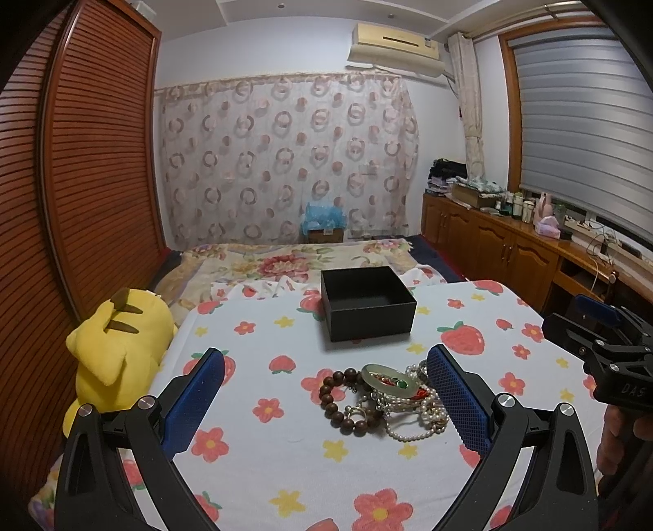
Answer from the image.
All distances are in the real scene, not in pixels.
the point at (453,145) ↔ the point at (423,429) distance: 2.60 meters.
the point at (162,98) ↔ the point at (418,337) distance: 2.56 meters.
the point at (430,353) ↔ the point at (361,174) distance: 2.21 meters.
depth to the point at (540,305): 1.03 meters.
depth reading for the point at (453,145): 2.08 meters.
